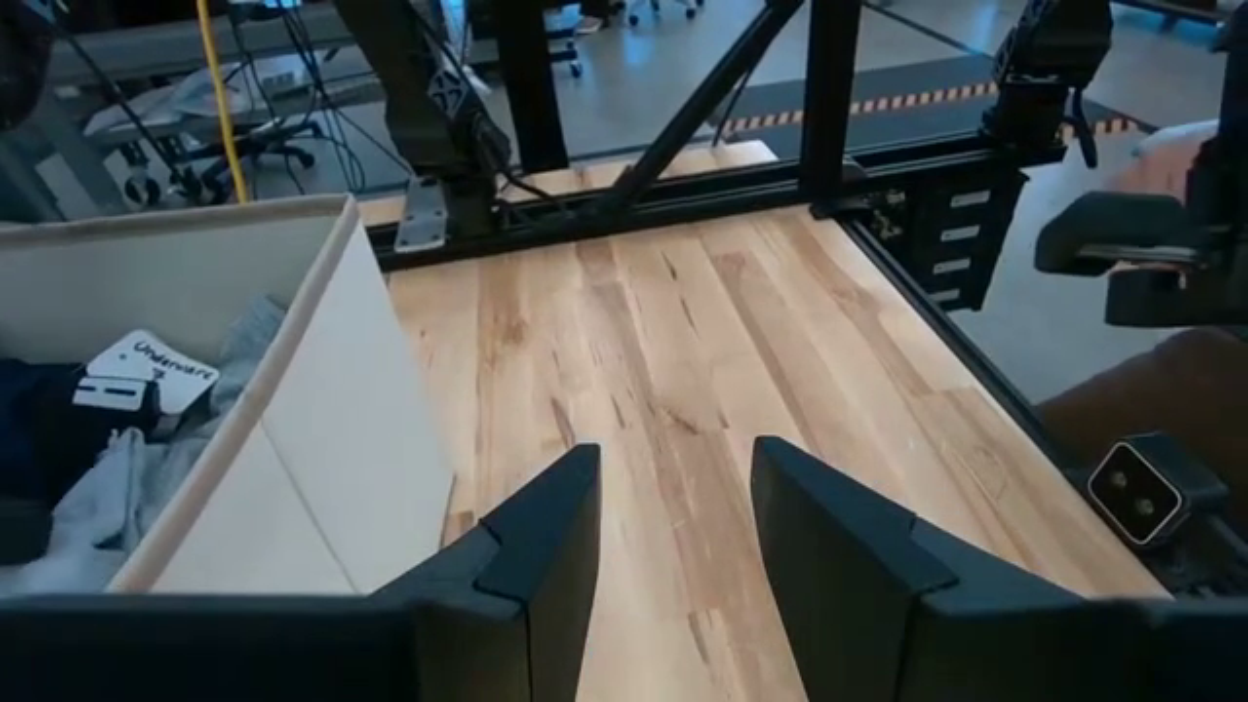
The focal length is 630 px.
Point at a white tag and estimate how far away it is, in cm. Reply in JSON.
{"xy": [137, 359], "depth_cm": 31.2}
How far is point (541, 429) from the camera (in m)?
0.459
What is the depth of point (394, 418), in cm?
33.3
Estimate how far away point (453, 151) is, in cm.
56.7
